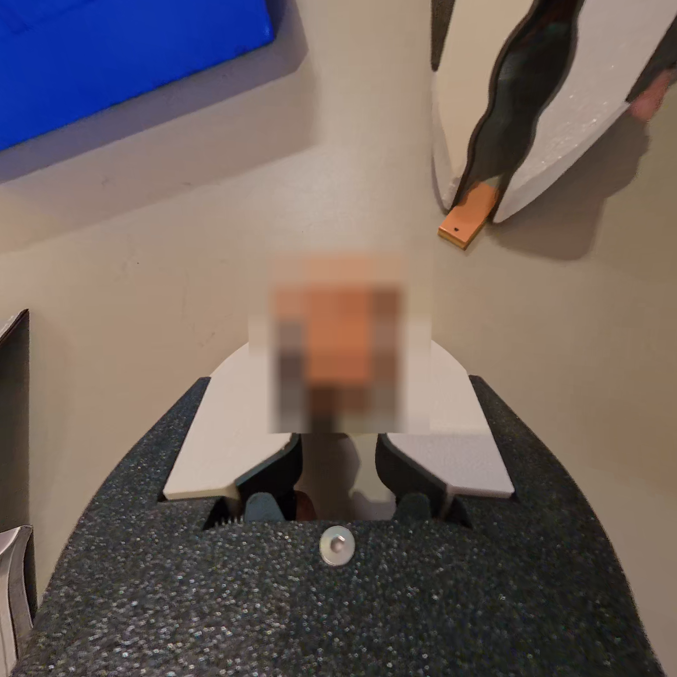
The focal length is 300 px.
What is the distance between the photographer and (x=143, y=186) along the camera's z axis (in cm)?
20.2

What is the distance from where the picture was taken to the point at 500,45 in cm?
10.9

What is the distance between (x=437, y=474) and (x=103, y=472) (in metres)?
0.185

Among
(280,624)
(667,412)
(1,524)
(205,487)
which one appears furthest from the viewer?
(1,524)

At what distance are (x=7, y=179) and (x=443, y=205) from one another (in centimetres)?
31.7

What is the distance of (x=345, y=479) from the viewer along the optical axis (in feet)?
0.457

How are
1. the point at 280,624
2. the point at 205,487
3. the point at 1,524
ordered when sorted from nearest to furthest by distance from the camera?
the point at 280,624
the point at 205,487
the point at 1,524

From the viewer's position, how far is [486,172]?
159 mm

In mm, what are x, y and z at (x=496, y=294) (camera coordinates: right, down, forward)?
(78, -21, 145)

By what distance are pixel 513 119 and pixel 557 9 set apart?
4.0cm

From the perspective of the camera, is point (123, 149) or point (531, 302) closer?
point (531, 302)

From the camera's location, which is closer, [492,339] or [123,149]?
[492,339]

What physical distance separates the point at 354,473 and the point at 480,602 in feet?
0.331

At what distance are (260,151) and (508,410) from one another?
200mm

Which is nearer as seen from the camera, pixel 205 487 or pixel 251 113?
pixel 205 487

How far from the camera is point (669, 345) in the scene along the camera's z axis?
12.7cm

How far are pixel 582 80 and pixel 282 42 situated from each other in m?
0.194

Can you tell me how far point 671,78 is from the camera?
0.151 meters

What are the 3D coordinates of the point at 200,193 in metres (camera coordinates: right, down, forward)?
(-0.088, -0.092, 0.192)

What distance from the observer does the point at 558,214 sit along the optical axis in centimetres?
14.8

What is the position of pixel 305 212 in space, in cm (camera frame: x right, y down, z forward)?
(-1.9, -7.3, 17.5)

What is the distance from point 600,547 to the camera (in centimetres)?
5.2

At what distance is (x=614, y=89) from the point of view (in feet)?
0.335
